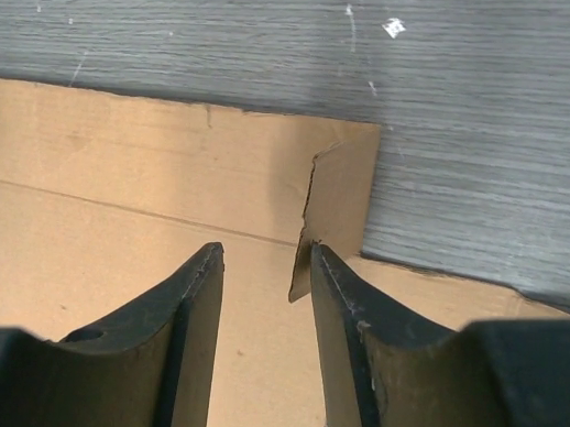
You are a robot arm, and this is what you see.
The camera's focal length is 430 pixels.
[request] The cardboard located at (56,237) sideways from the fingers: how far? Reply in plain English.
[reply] Roughly 12.0cm to the left for the cardboard located at (56,237).
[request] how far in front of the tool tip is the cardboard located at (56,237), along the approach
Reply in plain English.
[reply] I'd say 5.9cm.
